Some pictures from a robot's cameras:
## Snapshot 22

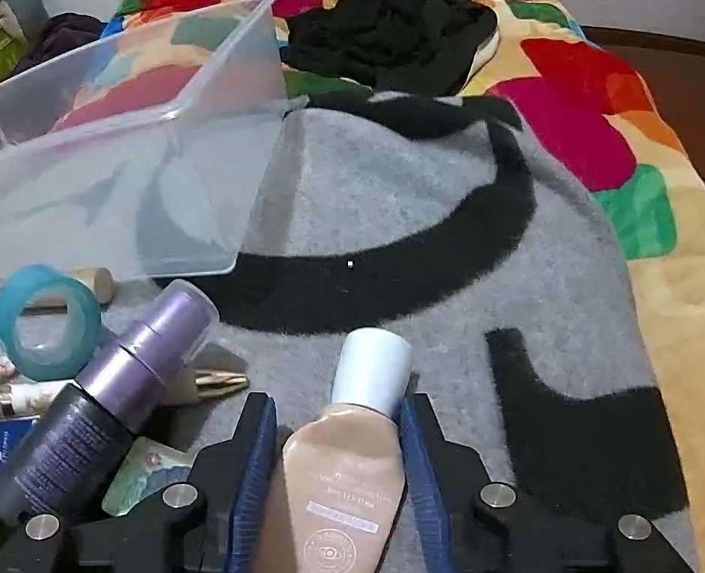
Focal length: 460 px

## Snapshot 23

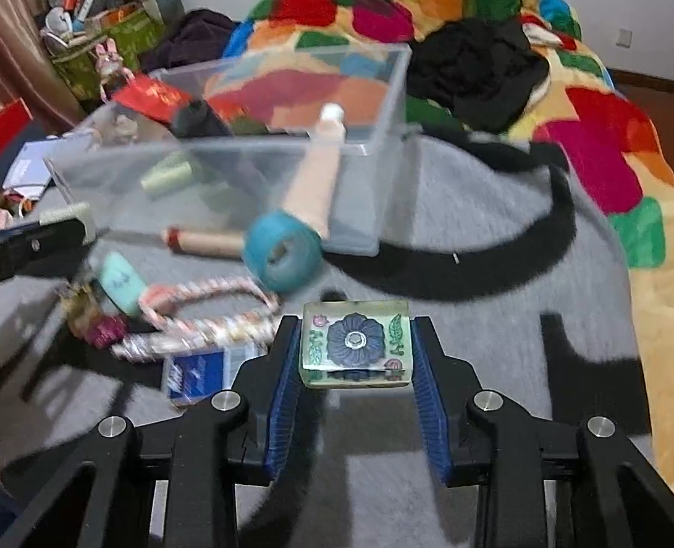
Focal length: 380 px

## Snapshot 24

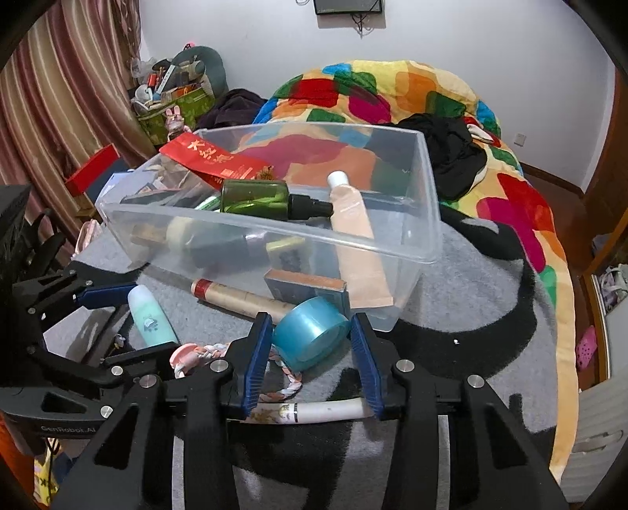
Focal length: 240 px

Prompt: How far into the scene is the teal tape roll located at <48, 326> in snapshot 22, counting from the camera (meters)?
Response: about 0.166 m

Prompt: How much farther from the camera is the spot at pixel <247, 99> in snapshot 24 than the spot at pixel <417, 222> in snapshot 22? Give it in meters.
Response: 0.635 m

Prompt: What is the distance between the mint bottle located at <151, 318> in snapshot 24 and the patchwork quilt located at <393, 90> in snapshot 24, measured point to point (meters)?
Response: about 0.821 m

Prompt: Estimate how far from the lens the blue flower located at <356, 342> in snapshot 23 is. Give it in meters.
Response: about 0.115 m

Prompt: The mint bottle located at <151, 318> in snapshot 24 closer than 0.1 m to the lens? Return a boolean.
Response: false

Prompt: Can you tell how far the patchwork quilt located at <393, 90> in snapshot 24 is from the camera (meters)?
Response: about 0.592 m

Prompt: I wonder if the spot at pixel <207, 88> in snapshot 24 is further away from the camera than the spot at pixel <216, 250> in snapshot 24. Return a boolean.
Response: true

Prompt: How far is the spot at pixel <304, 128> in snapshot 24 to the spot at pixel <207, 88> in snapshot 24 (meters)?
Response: about 1.702 m

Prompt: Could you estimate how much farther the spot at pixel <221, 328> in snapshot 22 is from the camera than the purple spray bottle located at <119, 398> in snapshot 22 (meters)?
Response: about 0.052 m

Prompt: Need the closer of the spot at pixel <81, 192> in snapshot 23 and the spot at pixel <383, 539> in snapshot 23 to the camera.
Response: the spot at pixel <383, 539> in snapshot 23

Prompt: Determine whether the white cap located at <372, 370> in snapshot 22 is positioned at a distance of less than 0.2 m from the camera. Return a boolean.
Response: true

